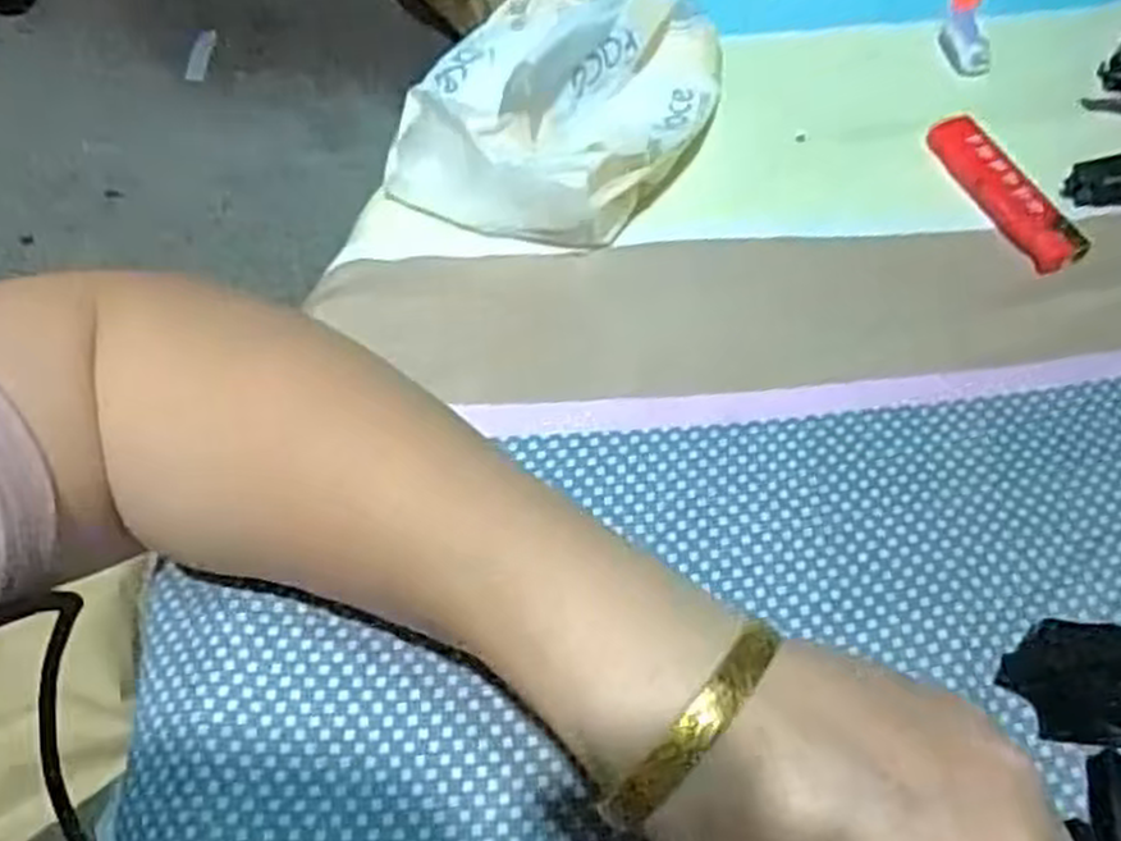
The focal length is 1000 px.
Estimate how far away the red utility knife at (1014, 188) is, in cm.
39.5
